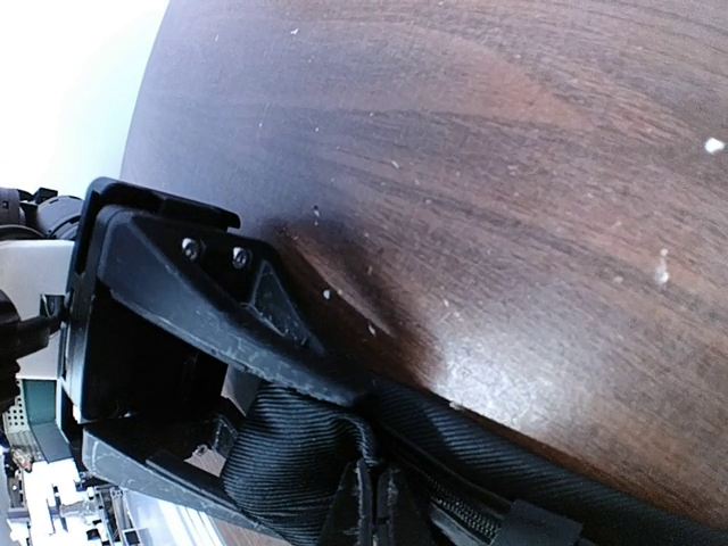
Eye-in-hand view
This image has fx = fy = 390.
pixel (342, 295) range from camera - 0.116 m
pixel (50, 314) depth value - 0.102 m
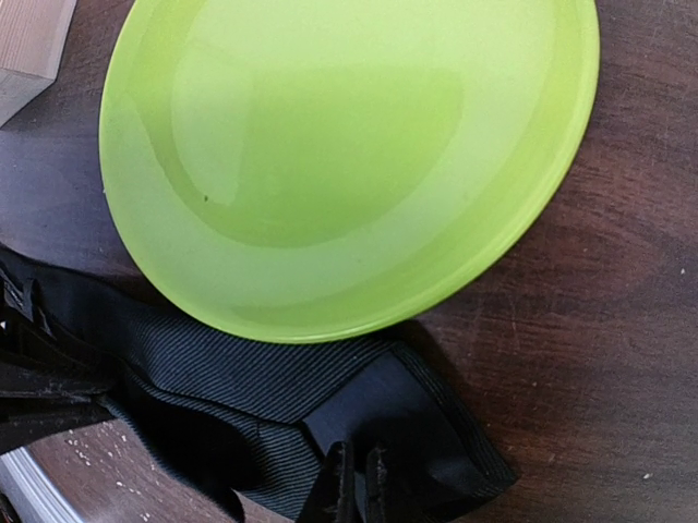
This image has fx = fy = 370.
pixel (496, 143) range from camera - 0.066 m
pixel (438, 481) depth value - 0.083 m
